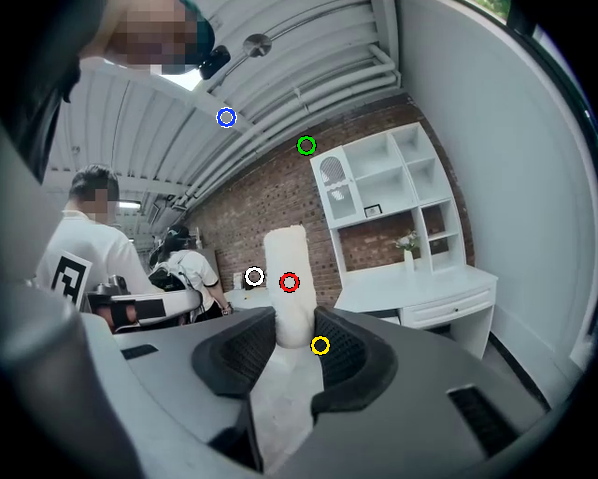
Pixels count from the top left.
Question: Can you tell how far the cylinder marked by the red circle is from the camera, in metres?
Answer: Around 0.10 meters

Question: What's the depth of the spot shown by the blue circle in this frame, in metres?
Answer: Around 1.23 meters

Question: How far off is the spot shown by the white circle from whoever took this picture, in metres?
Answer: Around 1.92 meters

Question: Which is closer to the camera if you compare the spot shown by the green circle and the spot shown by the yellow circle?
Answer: The spot shown by the yellow circle

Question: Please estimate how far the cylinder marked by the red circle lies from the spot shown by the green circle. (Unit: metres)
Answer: Around 1.82 meters

